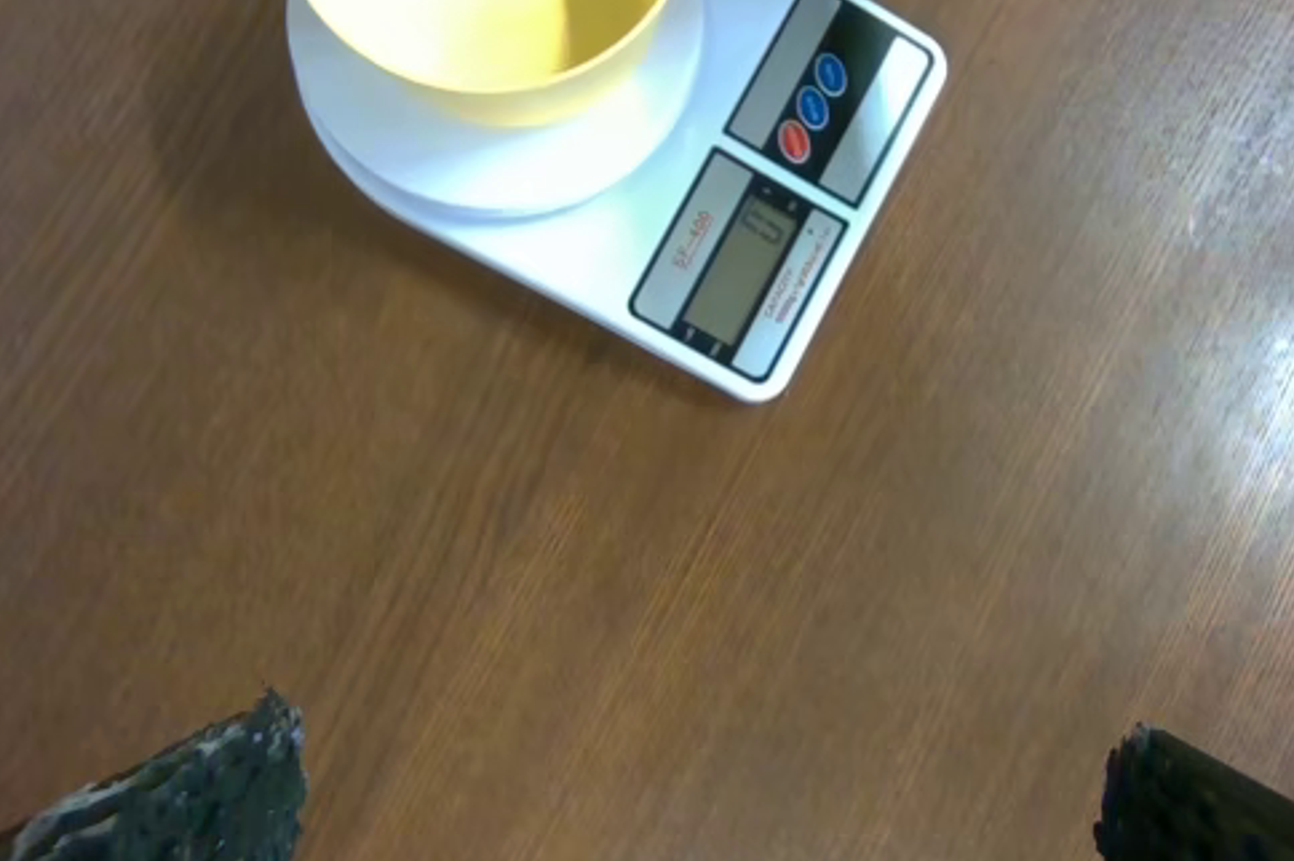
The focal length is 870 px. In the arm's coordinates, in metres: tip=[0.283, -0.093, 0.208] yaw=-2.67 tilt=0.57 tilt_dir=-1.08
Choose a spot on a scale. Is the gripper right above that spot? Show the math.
Scale: at (677, 207)
Spot straight below the gripper: (720, 624)
Gap right in the picture: about -0.017 m
Gap up in the picture: about 0.145 m
Picture right, in the arm's axes = (cos(yaw), sin(yaw)) = (cos(-2.67), sin(-2.67)) = (-0.891, -0.454)
Picture up, in the arm's axes = (-sin(yaw), cos(yaw)) = (0.454, -0.891)
Move = gap right * picture right + gap up * picture up = -0.017 * (-0.891, -0.454) + 0.145 * (0.454, -0.891) = (0.081, -0.121) m
New position = tip + move = (0.283, -0.093) + (0.081, -0.121) = (0.364, -0.214) m
Length of the move = sqrt(0.081^2 + (-0.121)^2) = 0.146 m
Lined up (within 0.02 m)? 0.146 >= 0.02, so no
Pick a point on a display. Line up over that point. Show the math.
Display: at (760, 233)
Spot straight below the gripper: (720, 624)
Gap right in the picture: about 0.013 m
Gap up in the picture: about 0.138 m
Picture right, in the arm's axes = (cos(yaw), sin(yaw)) = (cos(-2.67), sin(-2.67)) = (-0.891, -0.454)
Picture up, in the arm's axes = (-sin(yaw), cos(yaw)) = (0.454, -0.891)
Move = gap right * picture right + gap up * picture up = 0.013 * (-0.891, -0.454) + 0.138 * (0.454, -0.891) = (0.051, -0.129) m
New position = tip + move = (0.283, -0.093) + (0.051, -0.129) = (0.334, -0.222) m
Length of the move = sqrt(0.051^2 + (-0.129)^2) = 0.139 m
Already lined up (within 0.02 m)? 0.139 >= 0.02, so no
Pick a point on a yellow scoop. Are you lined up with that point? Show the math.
Yellow scoop: at (517, 46)
Spot straight below the gripper: (720, 624)
Gap right in the picture: about -0.070 m
Gap up in the picture: about 0.194 m
Picture right, in the arm's axes = (cos(yaw), sin(yaw)) = (cos(-2.67), sin(-2.67)) = (-0.891, -0.454)
Picture up, in the arm's axes = (-sin(yaw), cos(yaw)) = (0.454, -0.891)
Move = gap right * picture right + gap up * picture up = -0.070 * (-0.891, -0.454) + 0.194 * (0.454, -0.891) = (0.150, -0.141) m
New position = tip + move = (0.283, -0.093) + (0.150, -0.141) = (0.433, -0.234) m
Length of the move = sqrt(0.150^2 + (-0.141)^2) = 0.206 m
Lined up (within 0.02 m)? 0.206 >= 0.02, so no
